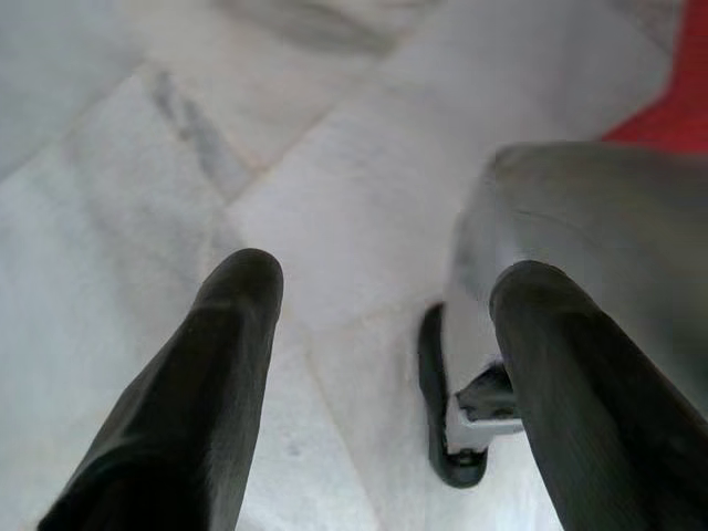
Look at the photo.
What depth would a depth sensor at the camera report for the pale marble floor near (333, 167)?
approximately 53.6 cm
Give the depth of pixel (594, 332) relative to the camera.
approximately 7.0 cm
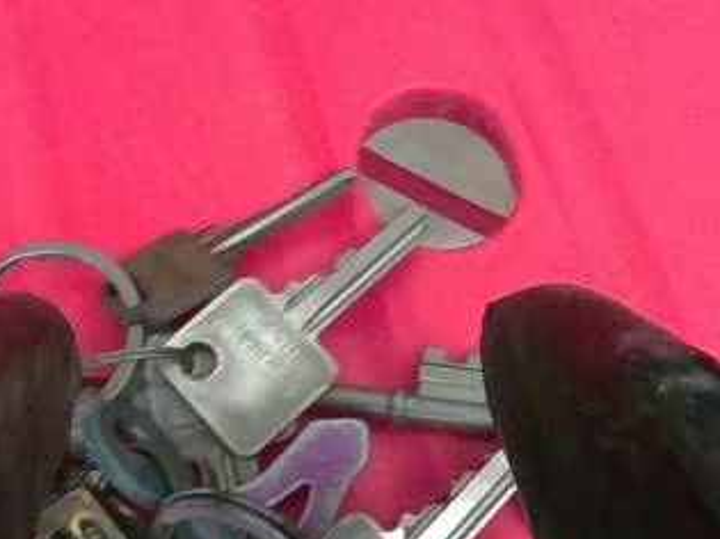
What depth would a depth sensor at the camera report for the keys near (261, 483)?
approximately 12.9 cm
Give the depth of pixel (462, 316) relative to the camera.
approximately 14.7 cm
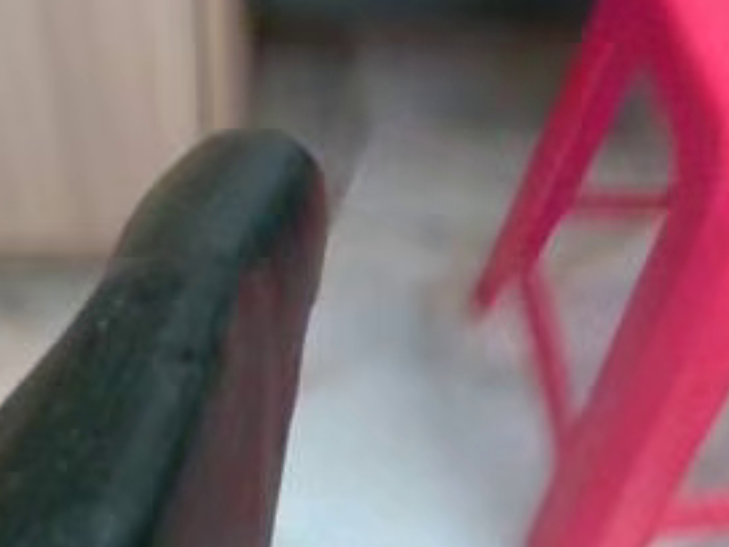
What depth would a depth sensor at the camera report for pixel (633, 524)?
approximately 75.7 cm
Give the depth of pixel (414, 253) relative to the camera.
approximately 107.3 cm
